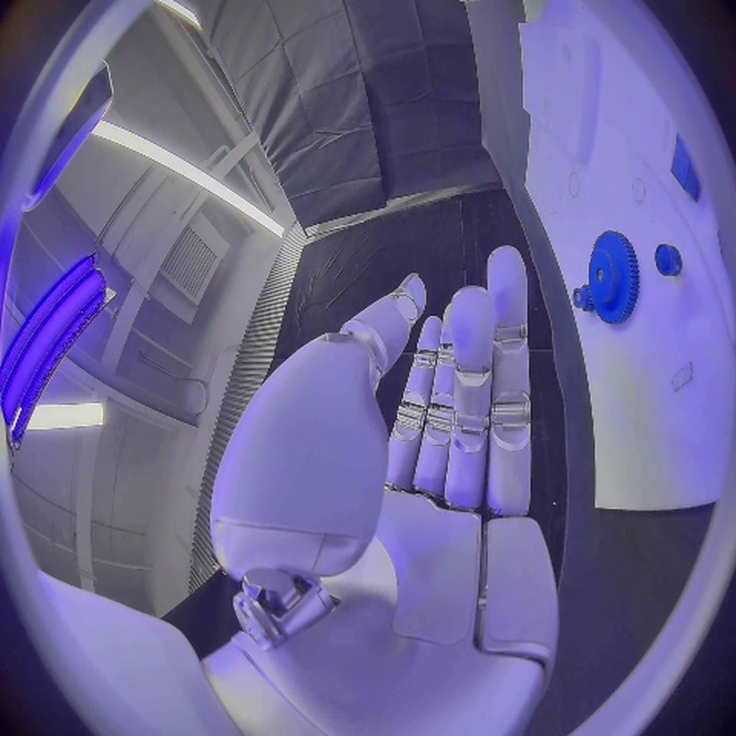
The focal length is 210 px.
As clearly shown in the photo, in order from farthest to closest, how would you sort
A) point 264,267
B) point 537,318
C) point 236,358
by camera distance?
point 264,267, point 236,358, point 537,318

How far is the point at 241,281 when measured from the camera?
5.448 ft

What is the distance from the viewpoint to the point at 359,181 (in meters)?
1.056

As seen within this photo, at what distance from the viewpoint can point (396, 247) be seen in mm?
1031

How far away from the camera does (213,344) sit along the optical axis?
1.443 m

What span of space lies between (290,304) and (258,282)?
0.594m

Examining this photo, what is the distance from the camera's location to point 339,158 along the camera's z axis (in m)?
0.942

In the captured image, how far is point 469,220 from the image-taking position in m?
0.891

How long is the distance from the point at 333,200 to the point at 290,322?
0.696m

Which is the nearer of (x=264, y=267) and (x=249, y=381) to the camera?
(x=249, y=381)

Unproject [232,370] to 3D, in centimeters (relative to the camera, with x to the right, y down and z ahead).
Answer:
(-99.6, 0.7, 129.4)

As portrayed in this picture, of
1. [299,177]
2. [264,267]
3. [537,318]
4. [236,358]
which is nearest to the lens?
[537,318]

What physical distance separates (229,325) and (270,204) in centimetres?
151.0

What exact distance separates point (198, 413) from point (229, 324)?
0.625m

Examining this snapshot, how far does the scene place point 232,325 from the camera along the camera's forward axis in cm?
146.2

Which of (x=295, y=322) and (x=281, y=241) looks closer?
(x=295, y=322)

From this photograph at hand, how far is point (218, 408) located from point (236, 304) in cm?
75.7

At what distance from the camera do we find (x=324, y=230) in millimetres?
1423

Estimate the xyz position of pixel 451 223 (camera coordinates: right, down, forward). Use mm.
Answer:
(406, -601, 932)

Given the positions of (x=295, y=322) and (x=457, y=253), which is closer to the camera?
(x=457, y=253)

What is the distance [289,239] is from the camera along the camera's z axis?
163.8 cm

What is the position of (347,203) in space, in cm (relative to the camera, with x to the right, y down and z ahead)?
(-16.3, -86.2, 119.2)

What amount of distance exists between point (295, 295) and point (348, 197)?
0.613 meters
